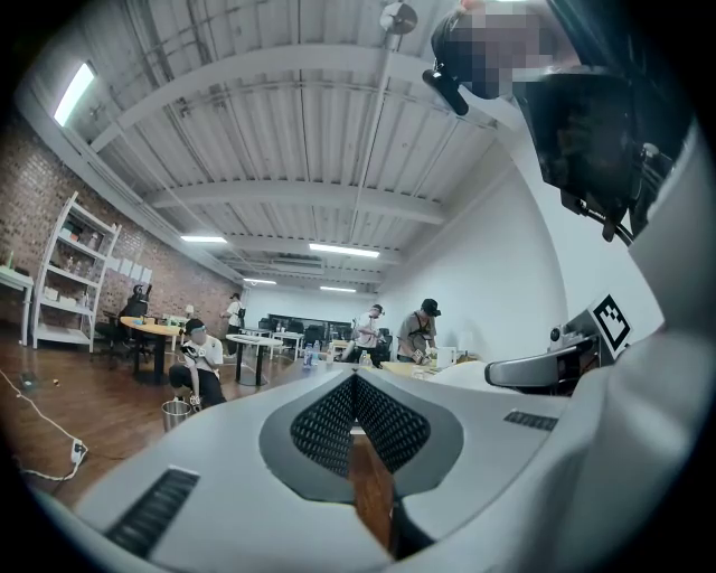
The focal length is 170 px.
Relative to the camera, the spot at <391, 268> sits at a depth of 506.0 cm.
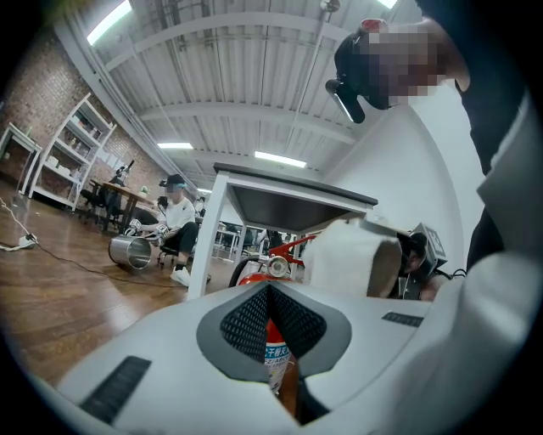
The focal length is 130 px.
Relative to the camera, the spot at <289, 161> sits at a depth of 288.0 cm.
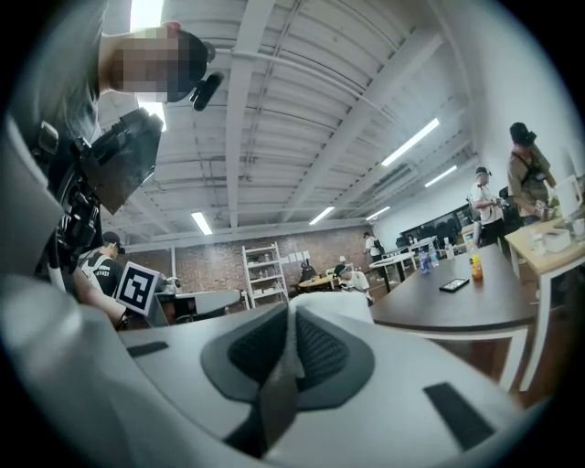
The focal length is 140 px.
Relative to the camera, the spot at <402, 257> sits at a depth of 220.1 cm.
